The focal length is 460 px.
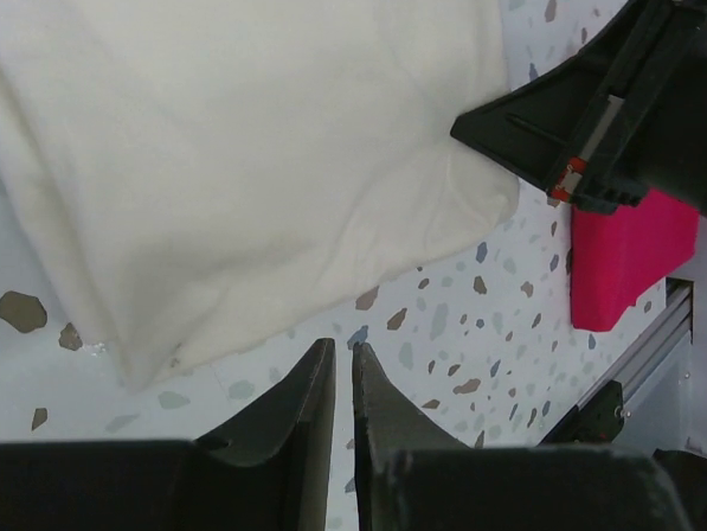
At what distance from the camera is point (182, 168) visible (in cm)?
21.3

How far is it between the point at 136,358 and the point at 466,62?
0.251m

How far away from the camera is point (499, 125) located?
25.3 cm

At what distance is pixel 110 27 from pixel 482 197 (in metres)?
0.226

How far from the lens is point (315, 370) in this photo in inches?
4.38

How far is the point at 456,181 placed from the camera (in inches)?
11.86

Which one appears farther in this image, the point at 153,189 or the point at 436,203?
the point at 436,203

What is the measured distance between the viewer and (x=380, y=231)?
28.4cm

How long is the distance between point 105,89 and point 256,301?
0.389 ft

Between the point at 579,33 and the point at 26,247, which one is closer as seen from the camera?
the point at 26,247

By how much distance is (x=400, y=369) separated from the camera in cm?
31.9

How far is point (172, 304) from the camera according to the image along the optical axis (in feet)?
0.731

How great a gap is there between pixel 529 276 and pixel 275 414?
1.125 feet

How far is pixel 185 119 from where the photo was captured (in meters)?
0.211

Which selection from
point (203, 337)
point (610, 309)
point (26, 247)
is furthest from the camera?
point (610, 309)

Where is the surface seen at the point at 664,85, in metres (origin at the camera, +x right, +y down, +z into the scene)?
(0.126, -0.073, 0.181)

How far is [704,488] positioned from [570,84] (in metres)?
0.342

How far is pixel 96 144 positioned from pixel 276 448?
180mm

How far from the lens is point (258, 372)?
0.844 ft

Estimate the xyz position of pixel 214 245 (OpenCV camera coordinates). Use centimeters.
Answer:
(-6.7, -0.9, 22.5)

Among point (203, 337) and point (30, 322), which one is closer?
point (30, 322)

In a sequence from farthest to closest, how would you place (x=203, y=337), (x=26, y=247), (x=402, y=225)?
(x=402, y=225) → (x=203, y=337) → (x=26, y=247)

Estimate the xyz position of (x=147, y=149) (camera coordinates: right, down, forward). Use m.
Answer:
(-0.090, -0.051, 0.205)
